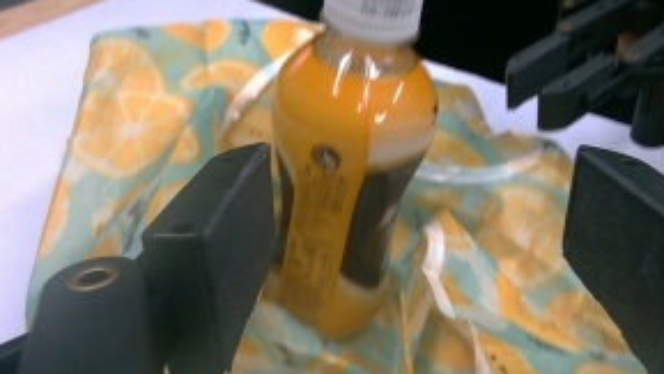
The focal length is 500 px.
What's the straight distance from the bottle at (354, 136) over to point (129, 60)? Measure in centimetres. 13.6
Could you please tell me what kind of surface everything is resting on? A white tabletop
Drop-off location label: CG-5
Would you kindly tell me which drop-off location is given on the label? CG-5
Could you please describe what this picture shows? A bottle with an orange-coloured wrapper and a white cap stands on fruit-patterned fabric, with dark gripper jaws on either side of it.
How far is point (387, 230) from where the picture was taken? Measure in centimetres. 20.0
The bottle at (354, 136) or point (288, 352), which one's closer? bottle at (354, 136)
